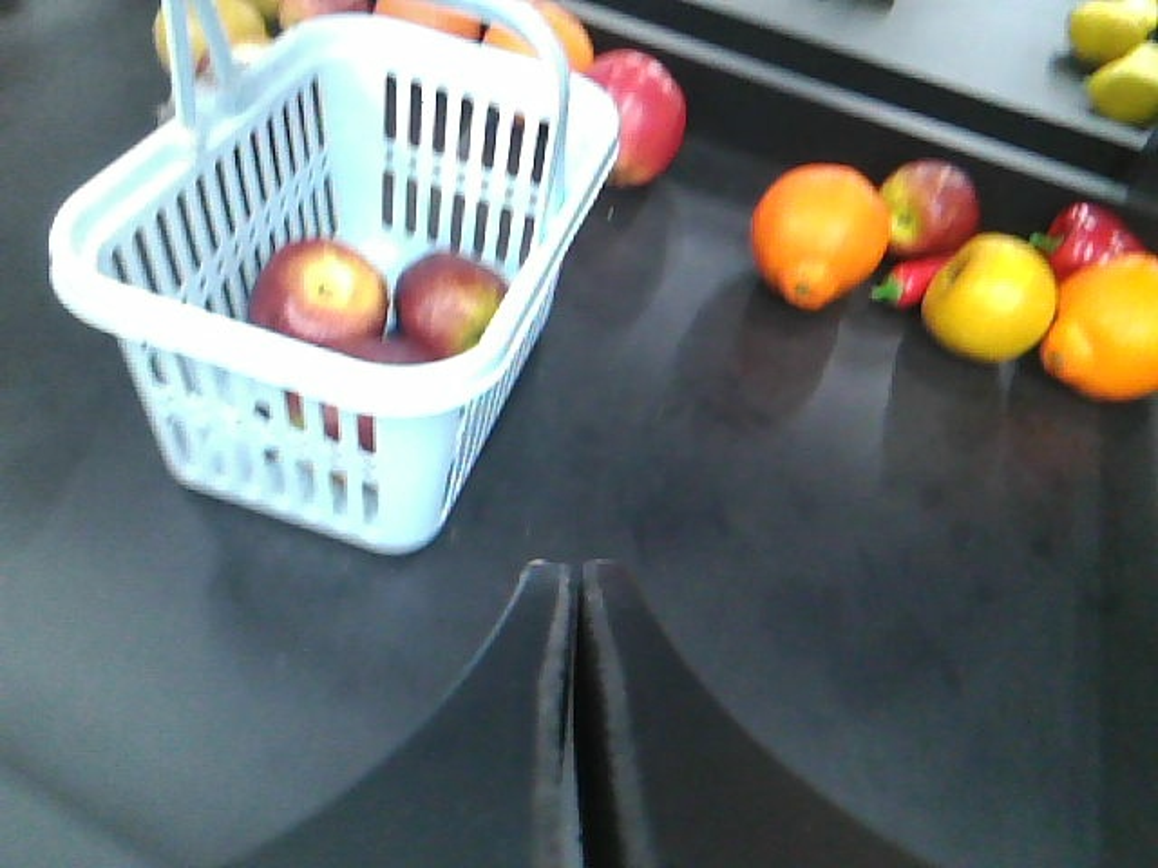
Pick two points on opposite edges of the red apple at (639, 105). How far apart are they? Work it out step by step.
Physical size ≈ 9.7 cm
Opposite edges: (629, 50), (654, 177)
Size in pixels = √((654 - 629)² + (177 - 50)²) = 129 px
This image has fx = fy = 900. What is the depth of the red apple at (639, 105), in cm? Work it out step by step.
Distance from the camera = focal length × physical size / size in pixels = 900 × 9.7 / 129 = 67.7 cm
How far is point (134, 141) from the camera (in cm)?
67.3
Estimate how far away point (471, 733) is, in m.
0.076
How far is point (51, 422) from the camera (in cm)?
48.6
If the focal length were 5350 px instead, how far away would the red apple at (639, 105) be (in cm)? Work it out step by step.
Distance from the camera = focal length × physical size / size in pixels = 5350 × 9.7 / 129 = 402.3 cm
